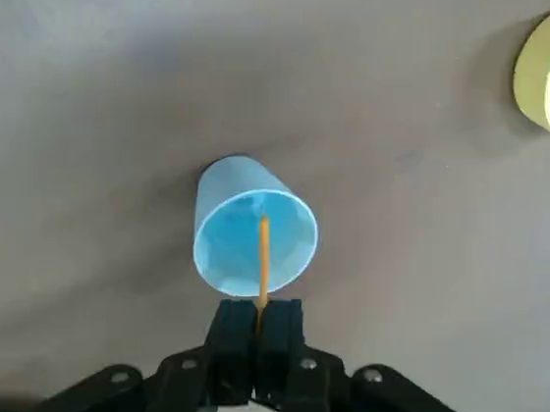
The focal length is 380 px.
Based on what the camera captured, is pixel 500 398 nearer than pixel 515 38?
No

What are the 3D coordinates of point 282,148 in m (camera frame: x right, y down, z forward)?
(0.006, -0.045, 0.295)

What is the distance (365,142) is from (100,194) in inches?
8.19

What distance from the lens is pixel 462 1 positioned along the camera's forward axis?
0.919 feet

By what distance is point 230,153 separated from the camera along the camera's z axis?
0.286 meters

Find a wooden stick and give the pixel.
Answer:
(262, 256)

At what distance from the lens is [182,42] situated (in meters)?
0.246

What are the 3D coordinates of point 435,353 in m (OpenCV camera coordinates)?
(0.197, 0.181, 0.459)

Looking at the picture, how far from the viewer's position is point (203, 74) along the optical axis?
25.7 centimetres

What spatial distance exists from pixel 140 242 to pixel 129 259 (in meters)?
0.018

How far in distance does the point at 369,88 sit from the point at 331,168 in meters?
0.069

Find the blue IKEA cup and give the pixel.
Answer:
(255, 227)

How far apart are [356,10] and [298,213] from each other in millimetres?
151

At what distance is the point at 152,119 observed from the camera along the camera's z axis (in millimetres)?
262

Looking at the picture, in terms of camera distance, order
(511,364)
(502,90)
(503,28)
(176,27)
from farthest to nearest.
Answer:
1. (511,364)
2. (502,90)
3. (503,28)
4. (176,27)

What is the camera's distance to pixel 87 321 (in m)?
0.317

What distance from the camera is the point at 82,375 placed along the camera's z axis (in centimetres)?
33.9

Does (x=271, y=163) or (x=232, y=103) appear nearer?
(x=232, y=103)

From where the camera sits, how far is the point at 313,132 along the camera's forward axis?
0.971ft
